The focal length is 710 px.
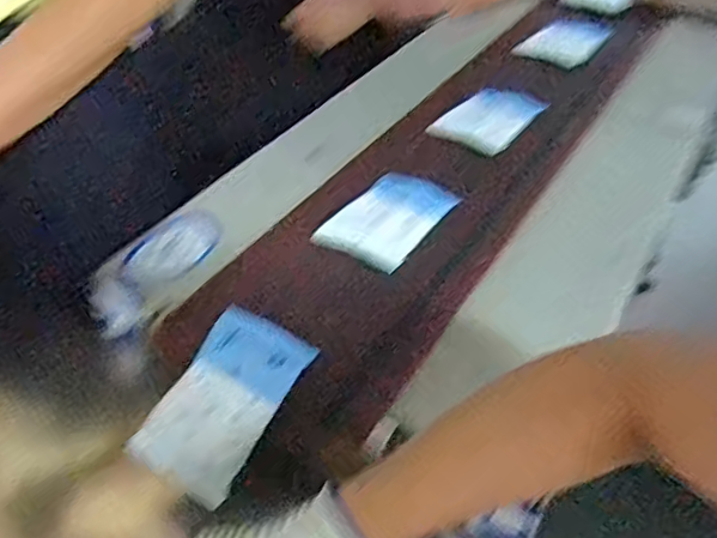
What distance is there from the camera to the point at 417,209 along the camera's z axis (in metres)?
0.683

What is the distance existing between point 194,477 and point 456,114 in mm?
522

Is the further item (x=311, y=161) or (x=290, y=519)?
(x=311, y=161)

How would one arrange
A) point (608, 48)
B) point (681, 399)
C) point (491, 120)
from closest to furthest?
1. point (681, 399)
2. point (491, 120)
3. point (608, 48)

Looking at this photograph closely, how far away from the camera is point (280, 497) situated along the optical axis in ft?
1.637

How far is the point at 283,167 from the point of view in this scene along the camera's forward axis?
0.831 m

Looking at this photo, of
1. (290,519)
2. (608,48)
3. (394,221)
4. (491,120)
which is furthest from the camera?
(608,48)

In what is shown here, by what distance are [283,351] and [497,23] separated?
72.4 cm

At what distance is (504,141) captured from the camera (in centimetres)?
83.4

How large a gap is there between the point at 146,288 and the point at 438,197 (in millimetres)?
295

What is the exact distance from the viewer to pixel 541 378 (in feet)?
1.331

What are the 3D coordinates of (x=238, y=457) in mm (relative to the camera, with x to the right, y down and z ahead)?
(-88, 139, 514)

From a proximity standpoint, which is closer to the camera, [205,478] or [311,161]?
[205,478]

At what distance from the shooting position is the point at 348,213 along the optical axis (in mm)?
693

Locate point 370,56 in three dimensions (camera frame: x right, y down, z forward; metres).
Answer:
(0.020, -0.364, 1.234)

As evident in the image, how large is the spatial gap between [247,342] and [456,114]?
0.425 m

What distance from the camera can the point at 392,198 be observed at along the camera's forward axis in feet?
2.310

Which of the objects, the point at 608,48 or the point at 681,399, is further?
the point at 608,48

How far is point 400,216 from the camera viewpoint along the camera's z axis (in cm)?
67.7

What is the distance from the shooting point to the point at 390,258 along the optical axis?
0.657m

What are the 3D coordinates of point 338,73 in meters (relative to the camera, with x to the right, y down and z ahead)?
(-0.035, -0.336, 1.234)

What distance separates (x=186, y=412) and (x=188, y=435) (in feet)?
0.058

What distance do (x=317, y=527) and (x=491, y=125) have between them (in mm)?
586
